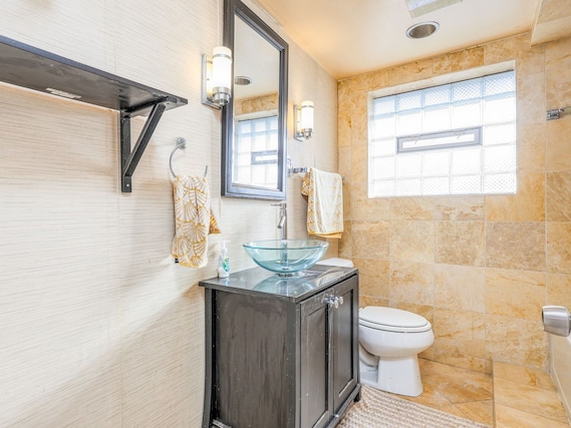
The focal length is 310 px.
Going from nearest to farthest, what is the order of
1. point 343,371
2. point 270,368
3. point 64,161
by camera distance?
point 64,161 → point 270,368 → point 343,371

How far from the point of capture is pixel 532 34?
201 cm

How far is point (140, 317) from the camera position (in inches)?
46.1

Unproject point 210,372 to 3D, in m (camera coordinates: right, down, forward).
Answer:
(-0.34, 0.72, 1.41)

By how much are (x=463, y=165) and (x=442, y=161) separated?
148mm

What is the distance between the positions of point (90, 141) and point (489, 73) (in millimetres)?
2630

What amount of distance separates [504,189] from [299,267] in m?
1.67

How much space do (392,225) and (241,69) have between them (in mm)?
1653

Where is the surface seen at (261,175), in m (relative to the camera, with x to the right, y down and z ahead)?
(-0.14, -0.22, 1.80)

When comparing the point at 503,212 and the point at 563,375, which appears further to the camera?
the point at 503,212

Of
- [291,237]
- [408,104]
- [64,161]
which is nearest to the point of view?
[64,161]

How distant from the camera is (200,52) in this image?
4.71 feet

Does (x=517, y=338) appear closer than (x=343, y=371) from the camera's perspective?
No

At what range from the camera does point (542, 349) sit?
6.83 feet

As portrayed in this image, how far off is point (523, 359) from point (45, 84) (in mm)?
2911

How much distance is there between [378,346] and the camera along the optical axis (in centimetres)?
196

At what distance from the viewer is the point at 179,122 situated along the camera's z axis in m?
1.33

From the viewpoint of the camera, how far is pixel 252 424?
4.33 ft

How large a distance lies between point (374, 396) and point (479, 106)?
216 centimetres

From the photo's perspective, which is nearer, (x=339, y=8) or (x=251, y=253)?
(x=251, y=253)

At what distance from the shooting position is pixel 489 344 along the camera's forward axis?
2.22 m

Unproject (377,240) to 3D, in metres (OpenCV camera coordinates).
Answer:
(0.76, 0.22, 2.60)

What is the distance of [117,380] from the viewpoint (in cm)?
109
